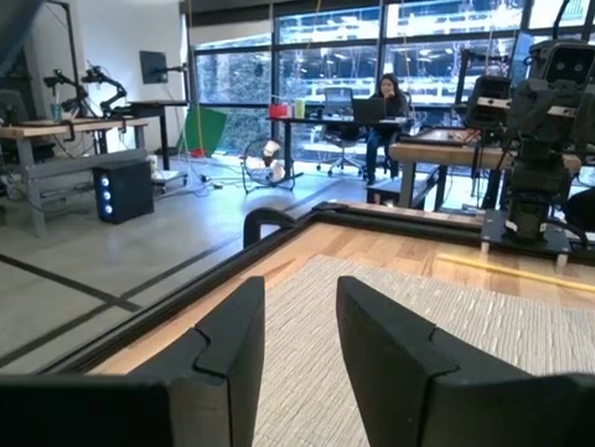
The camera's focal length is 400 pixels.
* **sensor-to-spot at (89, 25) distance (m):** 3.8
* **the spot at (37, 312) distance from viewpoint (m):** 2.0
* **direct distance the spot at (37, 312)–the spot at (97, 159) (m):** 1.8
